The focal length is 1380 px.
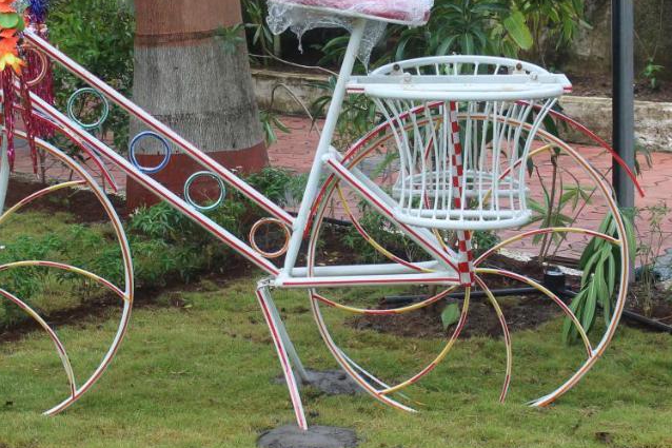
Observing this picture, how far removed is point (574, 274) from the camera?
5.79 metres

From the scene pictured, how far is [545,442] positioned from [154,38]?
328cm

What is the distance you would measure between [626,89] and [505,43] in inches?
27.4

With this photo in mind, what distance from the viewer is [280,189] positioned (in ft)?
20.0

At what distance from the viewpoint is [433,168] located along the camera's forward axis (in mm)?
4943

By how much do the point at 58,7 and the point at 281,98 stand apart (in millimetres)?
2279

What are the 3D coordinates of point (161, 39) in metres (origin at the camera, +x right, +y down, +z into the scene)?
(-0.84, -0.89, 6.69)

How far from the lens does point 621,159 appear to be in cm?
479

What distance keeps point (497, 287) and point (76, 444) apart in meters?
2.20

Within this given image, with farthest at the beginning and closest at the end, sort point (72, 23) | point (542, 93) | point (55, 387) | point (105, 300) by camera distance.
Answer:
point (72, 23) → point (105, 300) → point (55, 387) → point (542, 93)

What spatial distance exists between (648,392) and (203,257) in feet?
7.58

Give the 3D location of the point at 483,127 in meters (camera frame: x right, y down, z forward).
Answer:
(0.43, -0.28, 4.06)

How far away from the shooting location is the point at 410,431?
4362 millimetres

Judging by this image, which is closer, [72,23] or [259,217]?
[259,217]

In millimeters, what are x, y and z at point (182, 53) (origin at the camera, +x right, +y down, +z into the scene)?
(-739, -823, 6682)

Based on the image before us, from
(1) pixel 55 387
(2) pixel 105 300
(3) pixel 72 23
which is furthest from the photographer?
(3) pixel 72 23

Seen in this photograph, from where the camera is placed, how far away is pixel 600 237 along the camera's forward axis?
4566 millimetres

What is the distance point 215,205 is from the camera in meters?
4.80

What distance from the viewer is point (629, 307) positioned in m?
5.51

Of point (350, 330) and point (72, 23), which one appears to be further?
point (72, 23)

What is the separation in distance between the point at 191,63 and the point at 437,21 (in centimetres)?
155

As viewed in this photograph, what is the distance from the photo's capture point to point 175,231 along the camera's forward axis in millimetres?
6101

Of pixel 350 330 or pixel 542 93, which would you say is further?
pixel 350 330
